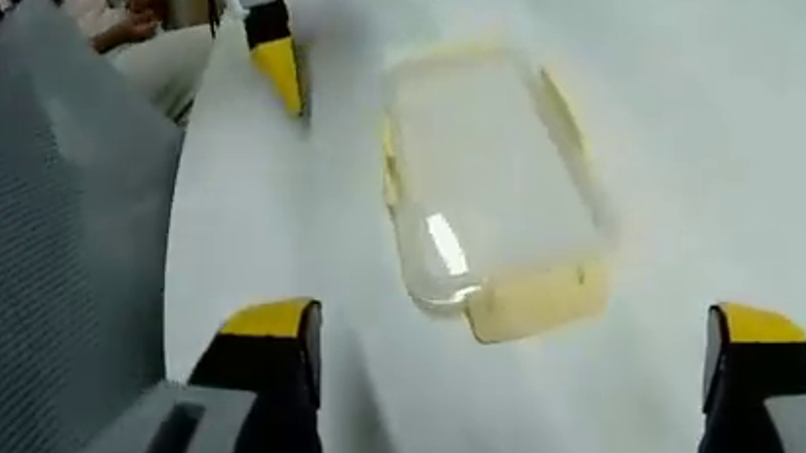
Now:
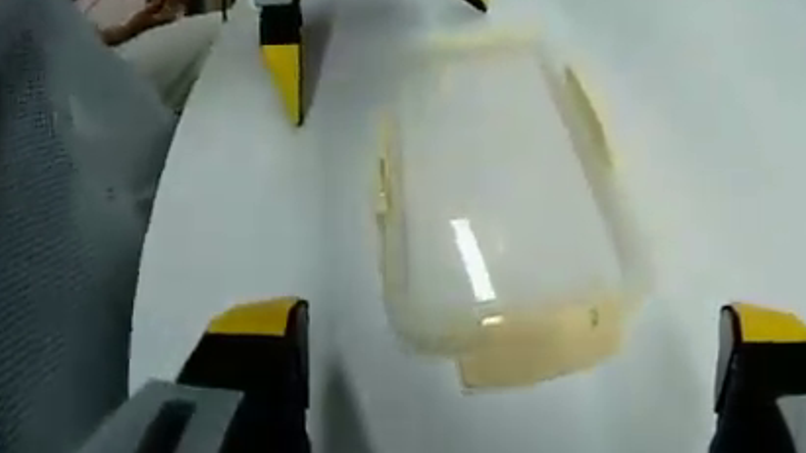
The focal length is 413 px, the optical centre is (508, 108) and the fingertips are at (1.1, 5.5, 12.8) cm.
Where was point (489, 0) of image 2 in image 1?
out of view
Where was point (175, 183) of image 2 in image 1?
[188, 190]
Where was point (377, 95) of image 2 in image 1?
[375, 100]
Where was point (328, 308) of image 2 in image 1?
[342, 297]
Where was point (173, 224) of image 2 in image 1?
[192, 228]
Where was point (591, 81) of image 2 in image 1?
[563, 80]
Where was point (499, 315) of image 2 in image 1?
[500, 278]
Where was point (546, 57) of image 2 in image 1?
[522, 62]
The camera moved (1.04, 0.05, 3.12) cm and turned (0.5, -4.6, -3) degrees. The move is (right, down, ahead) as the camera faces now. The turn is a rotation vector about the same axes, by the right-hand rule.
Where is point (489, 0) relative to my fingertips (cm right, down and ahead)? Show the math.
Same point in image 1: out of view, so can't triangulate
Depth by eye ≈ 32.5 cm
Right of the camera ≈ -1.6 cm
Down from the camera ≈ -8.7 cm
From the fingertips = (right, down, depth) - fingertips = (-1.6, -8.7, 32.5) - (1.1, 5.5, 12.8) = (-2.7, -14.2, 19.7) cm
Between the fingers? no
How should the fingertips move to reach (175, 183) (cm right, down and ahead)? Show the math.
Same point in image 1: (188, 190)
Lens distortion: too large to triangulate
Depth by eye ≈ 18.2 cm
Right of the camera ≈ -19.7 cm
Down from the camera ≈ 4.4 cm
From the fingertips = (right, down, depth) - fingertips = (-19.7, 4.4, 18.2) - (1.1, 5.5, 12.8) = (-20.8, -1.1, 5.4) cm
Between the fingers? no
